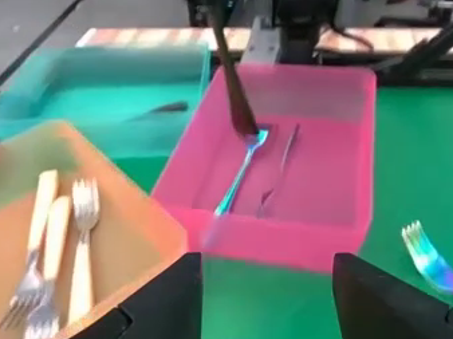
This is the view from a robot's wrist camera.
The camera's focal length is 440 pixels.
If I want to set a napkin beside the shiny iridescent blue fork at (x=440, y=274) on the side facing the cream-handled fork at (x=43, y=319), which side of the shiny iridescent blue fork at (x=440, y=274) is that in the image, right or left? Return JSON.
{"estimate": "left"}
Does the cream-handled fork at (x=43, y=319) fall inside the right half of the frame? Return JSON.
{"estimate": "no"}
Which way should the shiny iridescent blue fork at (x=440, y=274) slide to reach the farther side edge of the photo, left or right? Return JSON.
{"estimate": "left"}
